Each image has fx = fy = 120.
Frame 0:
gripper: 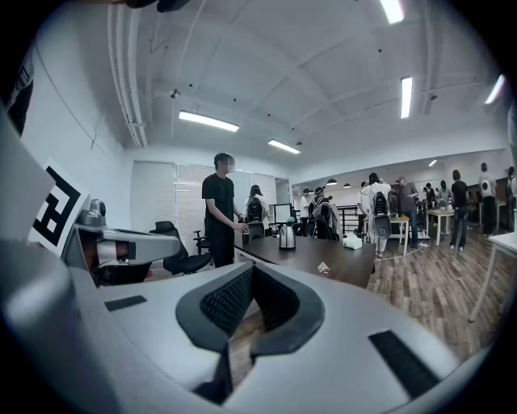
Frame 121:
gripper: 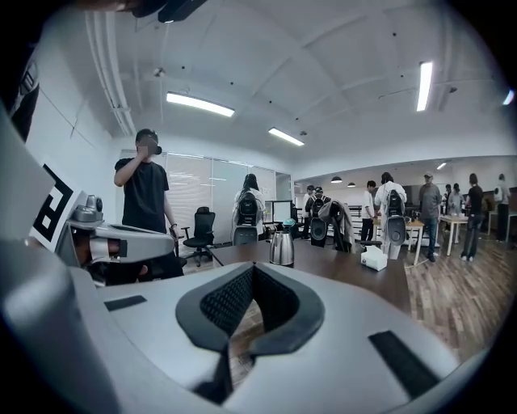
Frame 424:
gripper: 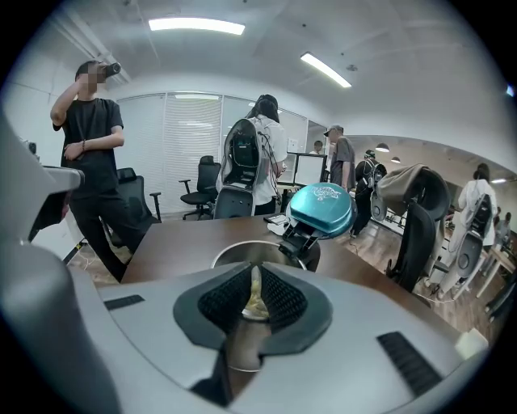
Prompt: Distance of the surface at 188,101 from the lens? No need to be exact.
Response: 1.70 m

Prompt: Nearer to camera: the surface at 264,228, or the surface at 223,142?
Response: the surface at 264,228

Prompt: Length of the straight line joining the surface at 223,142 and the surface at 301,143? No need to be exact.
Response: 2.01 m

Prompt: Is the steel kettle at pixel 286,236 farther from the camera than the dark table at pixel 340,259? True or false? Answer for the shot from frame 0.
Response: true

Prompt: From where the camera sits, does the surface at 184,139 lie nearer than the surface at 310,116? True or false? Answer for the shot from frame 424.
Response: true

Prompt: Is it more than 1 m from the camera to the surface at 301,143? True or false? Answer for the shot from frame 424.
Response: true

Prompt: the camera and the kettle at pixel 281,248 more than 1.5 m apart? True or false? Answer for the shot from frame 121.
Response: false

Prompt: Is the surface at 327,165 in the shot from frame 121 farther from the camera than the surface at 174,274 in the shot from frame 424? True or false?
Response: true

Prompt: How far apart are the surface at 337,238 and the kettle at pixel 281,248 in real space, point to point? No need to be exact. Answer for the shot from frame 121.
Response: 0.56 m

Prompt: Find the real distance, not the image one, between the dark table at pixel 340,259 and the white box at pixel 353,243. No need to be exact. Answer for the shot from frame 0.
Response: 0.25 m

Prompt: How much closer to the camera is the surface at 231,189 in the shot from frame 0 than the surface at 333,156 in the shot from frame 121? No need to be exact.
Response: 2.04 m

